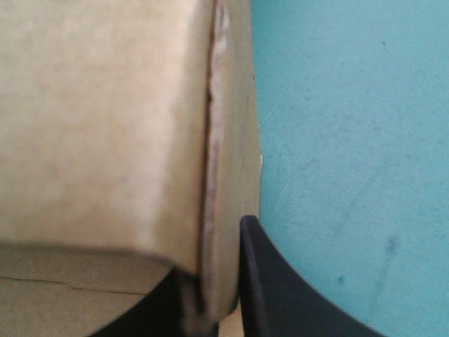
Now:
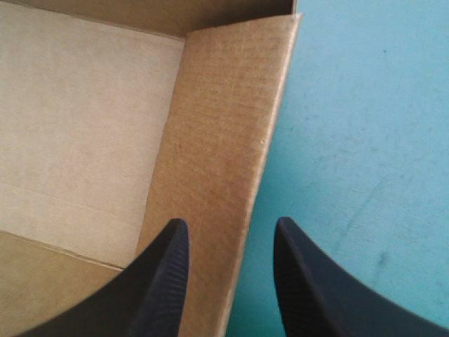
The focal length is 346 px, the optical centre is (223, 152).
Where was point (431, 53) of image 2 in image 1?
[428, 44]
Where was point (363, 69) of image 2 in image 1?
[363, 57]
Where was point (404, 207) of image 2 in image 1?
[413, 187]
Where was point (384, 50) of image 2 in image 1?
[383, 42]
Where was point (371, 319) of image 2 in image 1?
on the gripper
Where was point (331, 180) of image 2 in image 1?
[332, 158]
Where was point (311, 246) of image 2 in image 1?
on the gripper
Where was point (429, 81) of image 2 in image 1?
[429, 68]
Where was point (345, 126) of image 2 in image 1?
[346, 107]
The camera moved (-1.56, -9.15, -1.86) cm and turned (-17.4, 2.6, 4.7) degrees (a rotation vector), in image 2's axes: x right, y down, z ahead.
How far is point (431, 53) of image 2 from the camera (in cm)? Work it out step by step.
In image 1: (428, 44)
Lens distortion: small
With the camera's turn undone = (428, 44) rotated by (17.4, -2.6, -4.7) degrees = (424, -102)
Parallax in y = -102 − 53 = -155 px
Pixels from centre = -102 − 152 = -254 px
Depth = (focal length × move down − pixels from centre × move ahead) ÷ parallax = (346 × (-9.15) − (-254) × (-1.86)) ÷ (-155) = (-3165.9 − 472.44) ÷ (-155) = -3638.34 ÷ (-155) = 23.5 cm
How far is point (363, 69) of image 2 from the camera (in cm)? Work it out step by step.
In image 1: (363, 57)
Lens distortion: small
With the camera's turn undone = (363, 57) rotated by (17.4, -2.6, -4.7) degrees = (350, -80)
Parallax in y = -80 − 69 = -149 px
Pixels from centre = -80 − 152 = -232 px
Depth = (focal length × move down − pixels from centre × move ahead) ÷ parallax = (346 × (-9.15) − (-232) × (-1.86)) ÷ (-149) = (-3165.9 − 431.52) ÷ (-149) = -3597.42 ÷ (-149) = 24.1 cm
